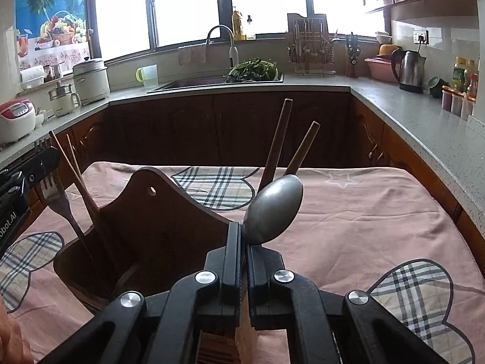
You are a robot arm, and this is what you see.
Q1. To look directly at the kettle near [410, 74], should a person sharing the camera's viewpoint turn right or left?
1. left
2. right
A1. 2.

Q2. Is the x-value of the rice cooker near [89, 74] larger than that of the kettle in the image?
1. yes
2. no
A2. 2.

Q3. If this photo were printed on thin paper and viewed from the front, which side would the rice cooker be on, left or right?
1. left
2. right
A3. 1.

